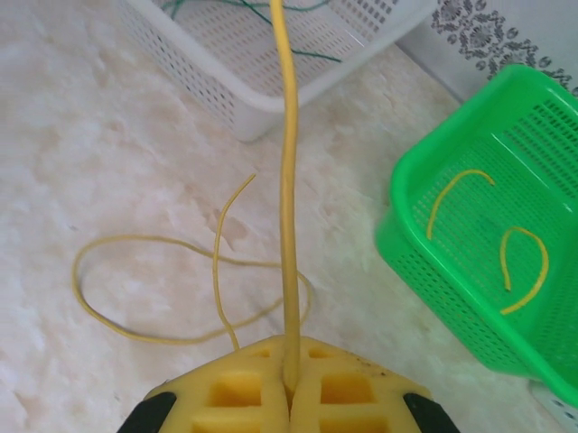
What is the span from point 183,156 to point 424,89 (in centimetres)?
38.1

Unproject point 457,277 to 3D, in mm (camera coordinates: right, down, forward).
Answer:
(128, 43, 268)

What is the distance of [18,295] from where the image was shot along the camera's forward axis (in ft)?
0.839

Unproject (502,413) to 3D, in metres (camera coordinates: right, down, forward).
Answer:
(0.206, 0.187, 0.340)

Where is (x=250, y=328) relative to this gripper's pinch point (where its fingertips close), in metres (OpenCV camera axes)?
(-0.033, 0.056, 0.205)

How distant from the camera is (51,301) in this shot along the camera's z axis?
26.0cm

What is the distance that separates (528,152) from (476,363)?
32.5 centimetres

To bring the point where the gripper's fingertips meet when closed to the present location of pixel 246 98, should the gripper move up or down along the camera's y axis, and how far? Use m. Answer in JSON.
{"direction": "up", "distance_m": 0.128}

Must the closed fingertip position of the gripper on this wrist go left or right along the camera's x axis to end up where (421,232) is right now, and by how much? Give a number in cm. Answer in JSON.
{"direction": "right", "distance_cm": 10.3}

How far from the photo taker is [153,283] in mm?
289

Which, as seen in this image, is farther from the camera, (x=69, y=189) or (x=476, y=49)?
(x=476, y=49)

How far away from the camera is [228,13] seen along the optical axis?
0.452 meters

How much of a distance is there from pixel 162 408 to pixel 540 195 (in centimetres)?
58.4

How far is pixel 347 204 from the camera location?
390 mm

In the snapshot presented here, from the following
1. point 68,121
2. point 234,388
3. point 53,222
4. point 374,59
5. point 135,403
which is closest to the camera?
point 234,388

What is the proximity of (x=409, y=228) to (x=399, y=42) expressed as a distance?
0.454m

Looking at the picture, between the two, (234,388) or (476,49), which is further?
(476,49)

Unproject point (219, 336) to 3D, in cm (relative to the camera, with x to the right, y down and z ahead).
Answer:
(-5.7, 9.5, 28.8)

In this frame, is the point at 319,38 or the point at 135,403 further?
the point at 319,38

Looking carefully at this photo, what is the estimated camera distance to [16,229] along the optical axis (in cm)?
27.4

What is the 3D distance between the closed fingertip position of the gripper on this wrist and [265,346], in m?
0.013

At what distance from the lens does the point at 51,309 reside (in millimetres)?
259

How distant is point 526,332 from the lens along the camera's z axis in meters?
0.382

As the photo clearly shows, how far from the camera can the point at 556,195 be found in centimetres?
50.3

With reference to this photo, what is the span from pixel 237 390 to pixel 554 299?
0.459 meters

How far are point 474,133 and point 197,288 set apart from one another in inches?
16.83

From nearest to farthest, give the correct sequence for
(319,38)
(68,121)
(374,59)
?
(68,121), (319,38), (374,59)
